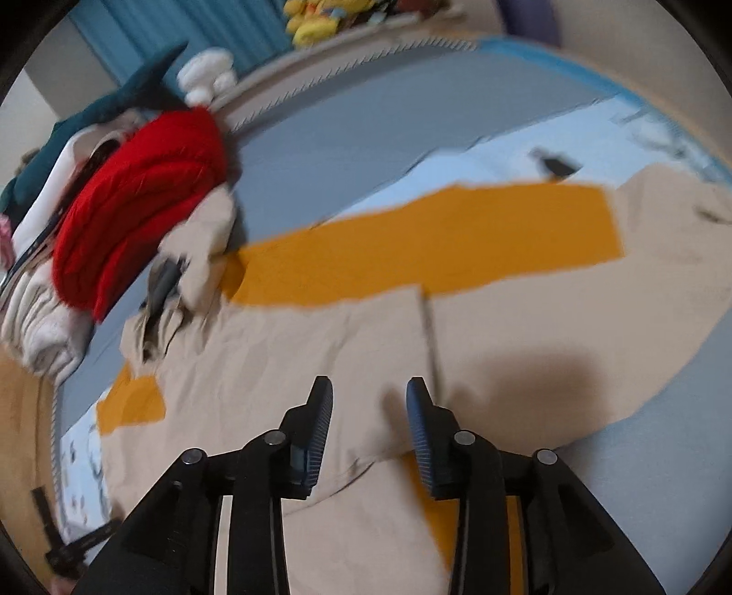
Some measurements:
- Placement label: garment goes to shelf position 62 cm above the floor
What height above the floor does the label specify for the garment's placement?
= 62 cm
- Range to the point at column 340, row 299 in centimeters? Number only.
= 24.9
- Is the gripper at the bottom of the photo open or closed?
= The gripper is open.
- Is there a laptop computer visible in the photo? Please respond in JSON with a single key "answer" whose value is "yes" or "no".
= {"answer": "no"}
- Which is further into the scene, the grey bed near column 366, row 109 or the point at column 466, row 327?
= grey bed near column 366, row 109
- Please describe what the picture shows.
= A black two-fingered gripper is positioned above a beige garment with mustard-coloured panels spread out on a grey surface, with folded textiles and soft toys in the background.
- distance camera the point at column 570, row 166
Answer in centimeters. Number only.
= 23.6
